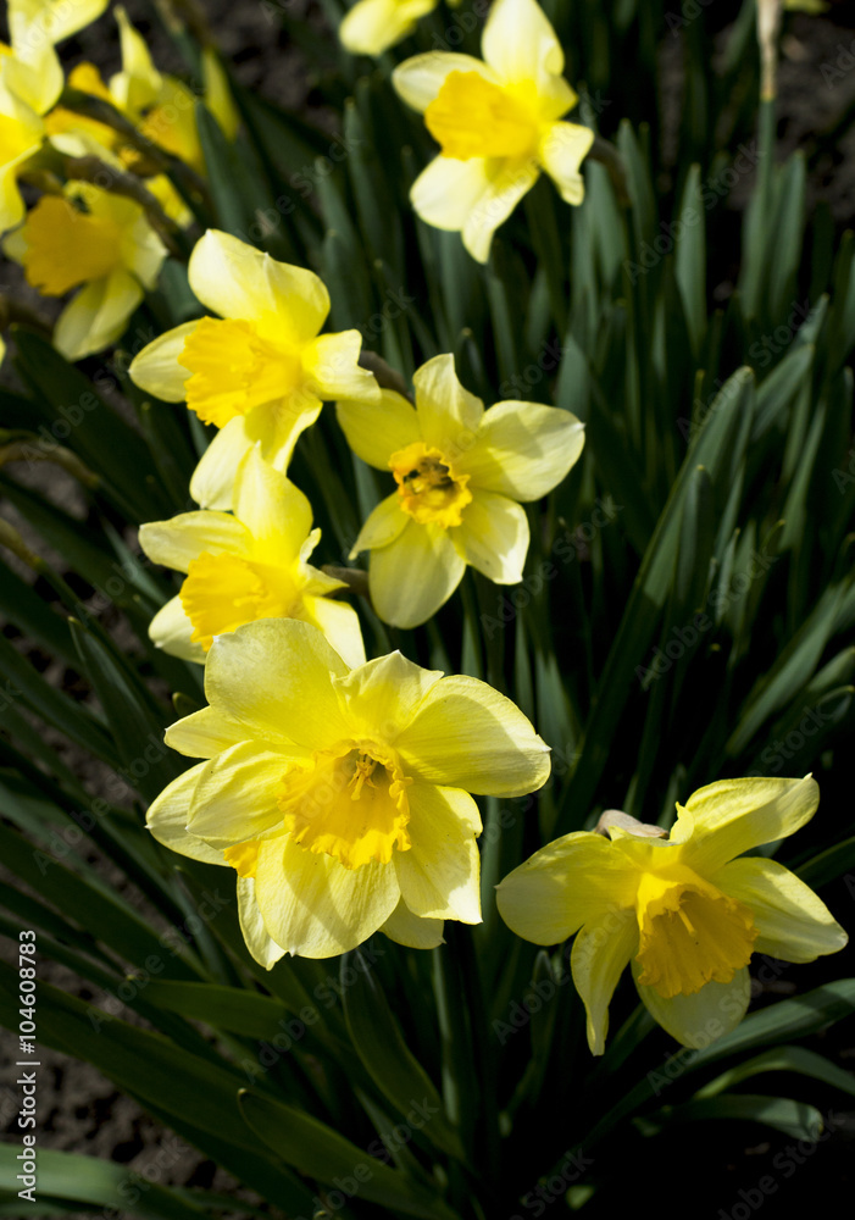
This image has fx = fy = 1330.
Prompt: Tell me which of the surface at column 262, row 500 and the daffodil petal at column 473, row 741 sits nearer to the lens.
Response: Between the surface at column 262, row 500 and the daffodil petal at column 473, row 741, the one more in the foreground is the daffodil petal at column 473, row 741.

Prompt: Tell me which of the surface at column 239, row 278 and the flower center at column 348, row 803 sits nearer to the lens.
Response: Between the surface at column 239, row 278 and the flower center at column 348, row 803, the one more in the foreground is the flower center at column 348, row 803.

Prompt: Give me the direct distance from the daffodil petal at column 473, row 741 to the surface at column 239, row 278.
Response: The 3D distance between the daffodil petal at column 473, row 741 and the surface at column 239, row 278 comes to 0.157 m.

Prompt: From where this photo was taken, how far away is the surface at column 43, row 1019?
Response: Judging by eye, the surface at column 43, row 1019 is 0.332 m from the camera.

